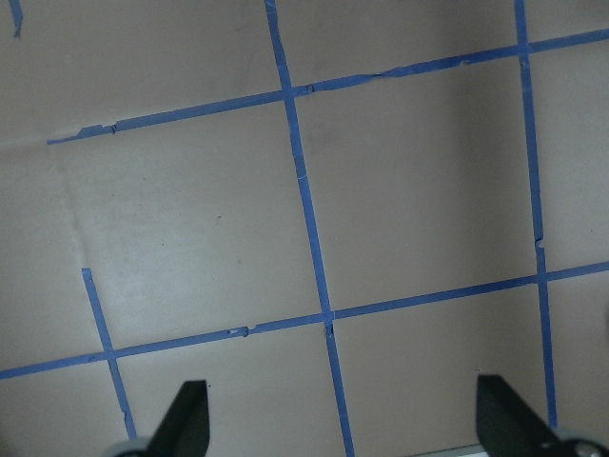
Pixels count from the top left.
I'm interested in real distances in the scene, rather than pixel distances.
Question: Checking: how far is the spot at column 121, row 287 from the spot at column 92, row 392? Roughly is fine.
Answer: Around 0.13 m.

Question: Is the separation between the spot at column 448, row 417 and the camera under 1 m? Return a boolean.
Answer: True

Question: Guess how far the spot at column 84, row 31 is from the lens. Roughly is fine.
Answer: Around 0.43 m.

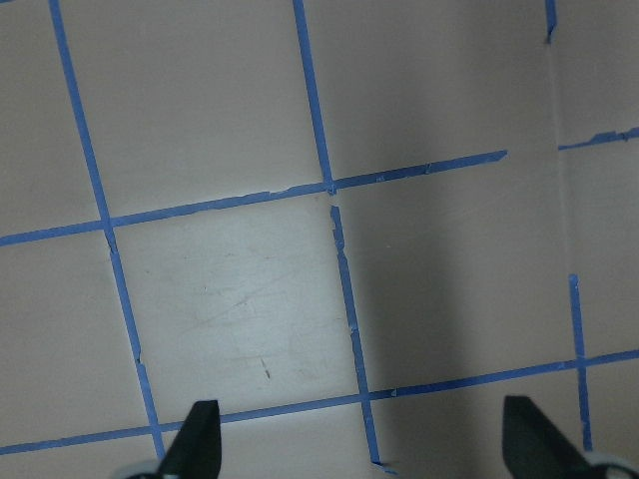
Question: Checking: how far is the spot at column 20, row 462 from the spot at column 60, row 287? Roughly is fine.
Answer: Around 0.22 m.

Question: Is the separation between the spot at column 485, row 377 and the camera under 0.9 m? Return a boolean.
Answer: True

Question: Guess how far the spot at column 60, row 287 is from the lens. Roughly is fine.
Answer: Around 0.50 m.

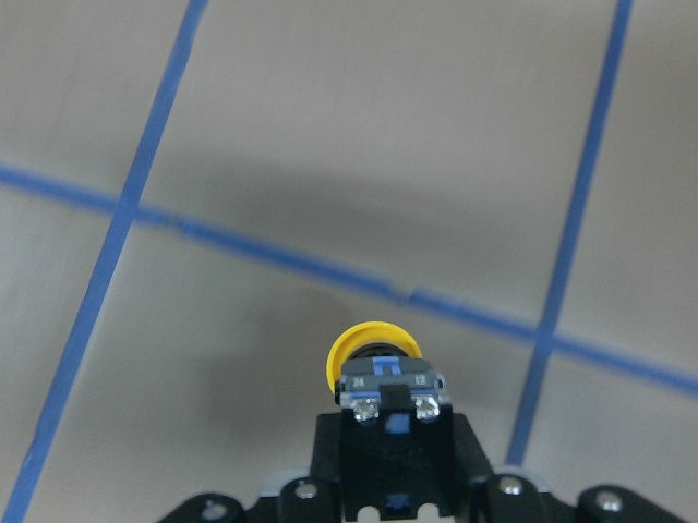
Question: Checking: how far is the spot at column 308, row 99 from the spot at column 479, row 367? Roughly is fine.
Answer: Around 0.18 m.

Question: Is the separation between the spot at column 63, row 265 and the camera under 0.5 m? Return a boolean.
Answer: True

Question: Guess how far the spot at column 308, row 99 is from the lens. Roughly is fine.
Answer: Around 0.29 m.

